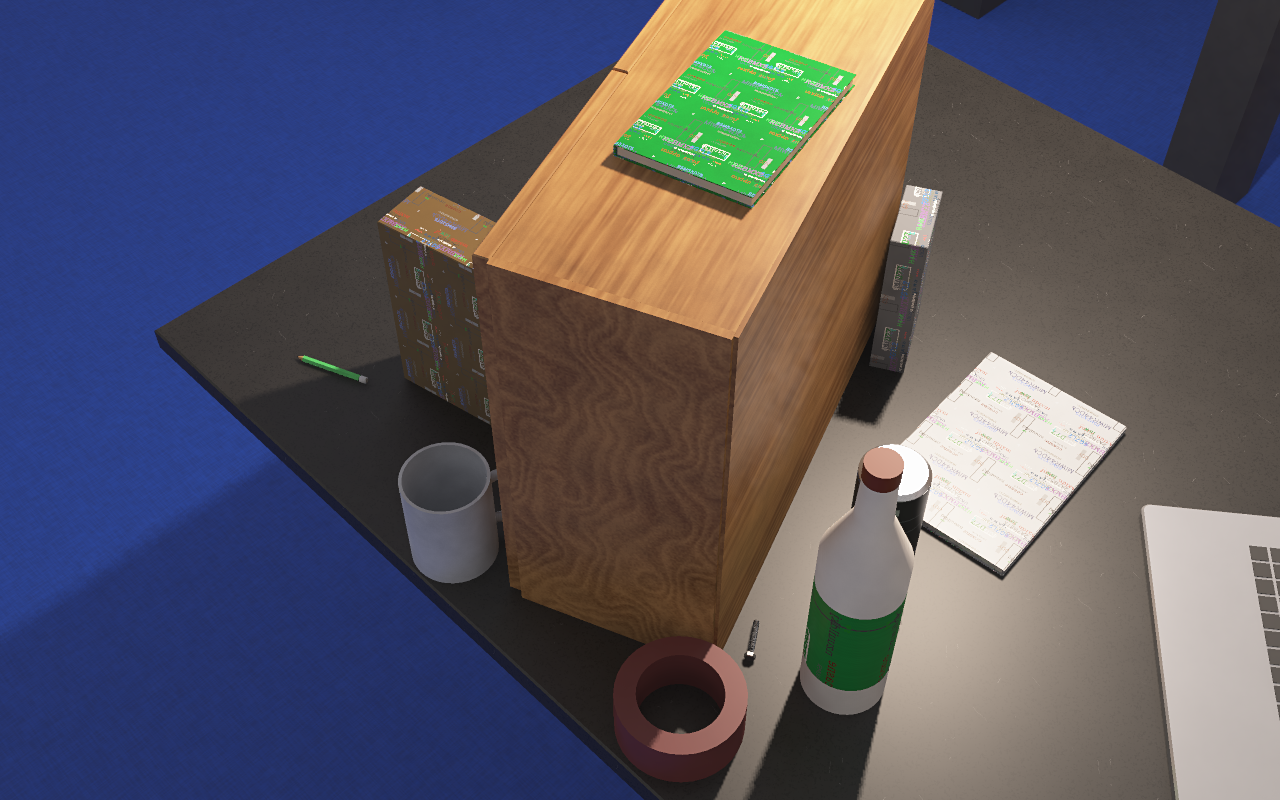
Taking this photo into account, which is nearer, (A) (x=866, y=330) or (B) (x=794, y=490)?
(B) (x=794, y=490)

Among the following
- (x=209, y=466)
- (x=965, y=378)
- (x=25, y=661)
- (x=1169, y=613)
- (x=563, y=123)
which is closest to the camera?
(x=1169, y=613)

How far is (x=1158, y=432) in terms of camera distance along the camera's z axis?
4.934 feet

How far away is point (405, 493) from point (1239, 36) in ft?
6.785

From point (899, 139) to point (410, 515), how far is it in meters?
0.569

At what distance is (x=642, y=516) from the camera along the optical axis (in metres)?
1.197

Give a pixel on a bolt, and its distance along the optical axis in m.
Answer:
(752, 642), 1.330 m

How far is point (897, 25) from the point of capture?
1.251 meters

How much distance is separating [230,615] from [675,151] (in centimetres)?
160.2

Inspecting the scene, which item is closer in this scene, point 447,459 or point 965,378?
point 447,459

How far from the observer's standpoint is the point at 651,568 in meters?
1.246

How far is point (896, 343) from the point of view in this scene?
152.9 centimetres

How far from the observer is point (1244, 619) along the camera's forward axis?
1340mm

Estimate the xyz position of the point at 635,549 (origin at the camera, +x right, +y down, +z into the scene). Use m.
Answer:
(-0.004, 0.125, 1.236)

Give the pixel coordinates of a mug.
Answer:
[452, 533]

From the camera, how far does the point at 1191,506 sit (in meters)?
1.441

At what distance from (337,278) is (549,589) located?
510 mm

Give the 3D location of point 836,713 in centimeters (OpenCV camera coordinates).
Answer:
(17.2, 27.4, 129.0)

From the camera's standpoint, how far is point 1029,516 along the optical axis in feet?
4.664
